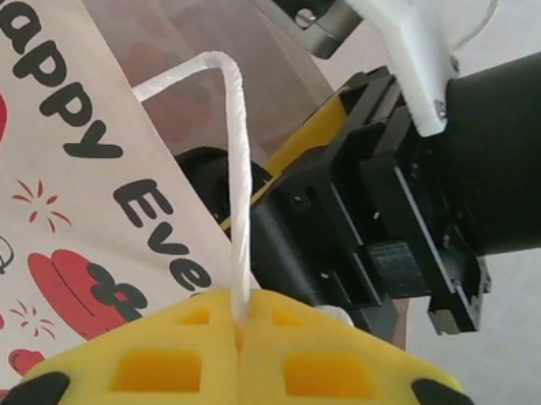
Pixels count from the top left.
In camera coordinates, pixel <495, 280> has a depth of 0.633 m.
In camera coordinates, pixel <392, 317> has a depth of 0.170 m.
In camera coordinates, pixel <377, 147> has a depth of 0.137 m.
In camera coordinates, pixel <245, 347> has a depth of 0.074 m.
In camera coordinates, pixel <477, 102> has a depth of 0.150 m.
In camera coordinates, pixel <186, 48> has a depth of 0.256 m.
